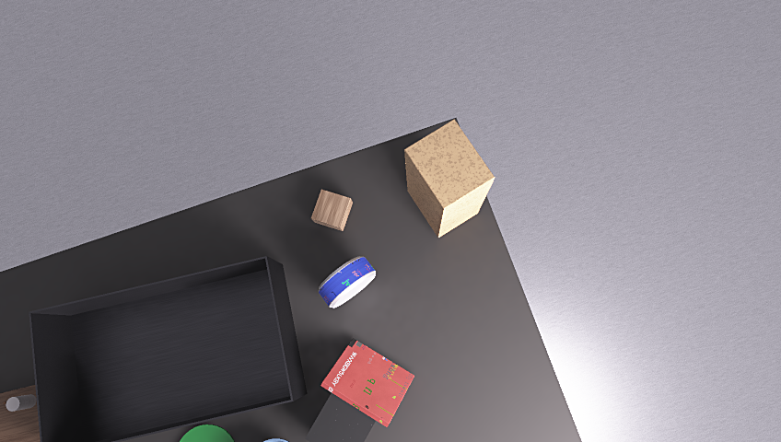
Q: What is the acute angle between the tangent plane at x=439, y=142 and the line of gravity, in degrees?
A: 90
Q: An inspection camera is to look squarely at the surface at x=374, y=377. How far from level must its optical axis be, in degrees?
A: 49
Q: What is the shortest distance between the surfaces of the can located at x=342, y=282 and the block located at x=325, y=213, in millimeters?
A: 57
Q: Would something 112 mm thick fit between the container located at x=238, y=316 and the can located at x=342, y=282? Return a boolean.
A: false
